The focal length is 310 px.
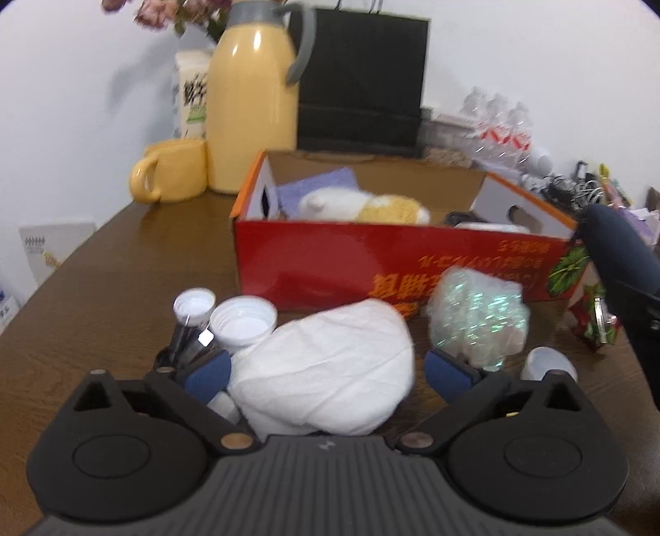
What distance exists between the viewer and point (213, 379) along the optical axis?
11.5 cm

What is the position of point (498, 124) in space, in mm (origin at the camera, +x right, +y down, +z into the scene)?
(384, -343, 560)

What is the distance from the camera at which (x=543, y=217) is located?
292mm

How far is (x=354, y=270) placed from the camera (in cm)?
19.4

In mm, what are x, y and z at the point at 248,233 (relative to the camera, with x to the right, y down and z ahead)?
(-46, -25, 172)

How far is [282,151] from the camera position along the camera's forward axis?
0.356 m

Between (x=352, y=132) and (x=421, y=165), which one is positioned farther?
(x=352, y=132)

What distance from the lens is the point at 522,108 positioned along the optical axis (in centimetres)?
54.0

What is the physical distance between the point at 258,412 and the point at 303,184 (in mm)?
304

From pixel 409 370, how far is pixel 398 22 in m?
0.559

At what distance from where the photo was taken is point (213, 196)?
40.4 centimetres

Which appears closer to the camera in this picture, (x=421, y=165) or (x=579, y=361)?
(x=579, y=361)

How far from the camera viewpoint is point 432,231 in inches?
7.22

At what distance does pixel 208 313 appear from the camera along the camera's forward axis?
0.193m

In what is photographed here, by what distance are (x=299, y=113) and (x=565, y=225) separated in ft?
1.481

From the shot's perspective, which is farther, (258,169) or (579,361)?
(258,169)

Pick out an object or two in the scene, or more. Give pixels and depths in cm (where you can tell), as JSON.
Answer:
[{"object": "yellow jug", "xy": [251, 111], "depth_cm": 35.8}, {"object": "brown table", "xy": [124, 255], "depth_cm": 26.4}, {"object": "purple cloth", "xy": [318, 184]}, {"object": "red box", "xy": [371, 263], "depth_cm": 19.3}, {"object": "shiny plastic bag", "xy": [479, 318], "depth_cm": 14.6}, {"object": "plush toy", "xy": [363, 205], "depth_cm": 25.1}]

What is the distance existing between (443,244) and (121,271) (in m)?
0.273
